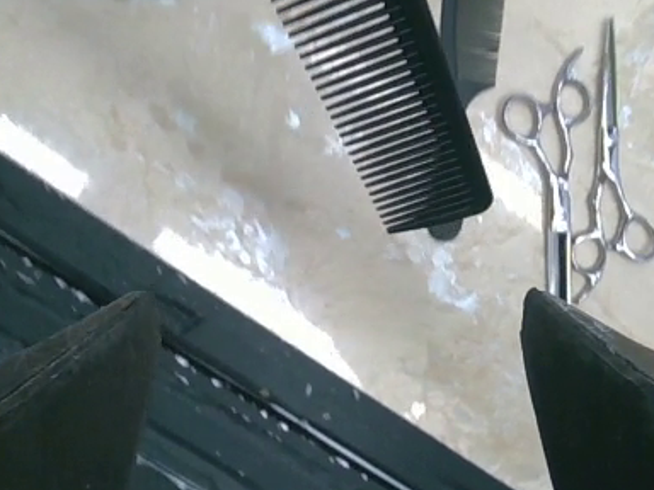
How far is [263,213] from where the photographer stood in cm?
38.6

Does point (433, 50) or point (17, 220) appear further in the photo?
point (17, 220)

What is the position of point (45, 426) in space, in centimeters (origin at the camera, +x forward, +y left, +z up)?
(9.5, 3.9, -2.5)

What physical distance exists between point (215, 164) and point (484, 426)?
0.227 metres

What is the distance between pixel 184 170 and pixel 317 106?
3.29 inches

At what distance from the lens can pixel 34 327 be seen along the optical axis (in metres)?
0.382

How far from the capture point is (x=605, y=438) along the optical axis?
103 mm

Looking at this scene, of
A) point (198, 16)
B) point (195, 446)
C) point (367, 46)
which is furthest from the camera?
point (195, 446)

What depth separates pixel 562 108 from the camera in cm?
38.9

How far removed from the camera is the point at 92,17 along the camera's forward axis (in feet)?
1.200

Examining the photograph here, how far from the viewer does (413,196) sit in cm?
16.6

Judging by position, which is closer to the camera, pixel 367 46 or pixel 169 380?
pixel 367 46

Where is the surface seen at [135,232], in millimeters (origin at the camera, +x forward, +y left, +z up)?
(383, 109, 8)

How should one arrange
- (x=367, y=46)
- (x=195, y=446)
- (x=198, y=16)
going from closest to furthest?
(x=367, y=46), (x=198, y=16), (x=195, y=446)

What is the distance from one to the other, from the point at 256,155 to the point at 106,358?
272 mm

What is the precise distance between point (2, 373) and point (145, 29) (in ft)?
1.012

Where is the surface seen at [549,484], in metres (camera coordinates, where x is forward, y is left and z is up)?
(0.421, -0.140, -0.151)

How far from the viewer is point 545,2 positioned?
1.248ft

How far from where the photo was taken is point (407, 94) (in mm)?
144

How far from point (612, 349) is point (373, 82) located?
0.071m

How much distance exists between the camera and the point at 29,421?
0.091m

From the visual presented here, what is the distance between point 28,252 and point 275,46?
18.0 cm

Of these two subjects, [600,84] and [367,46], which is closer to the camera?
[367,46]
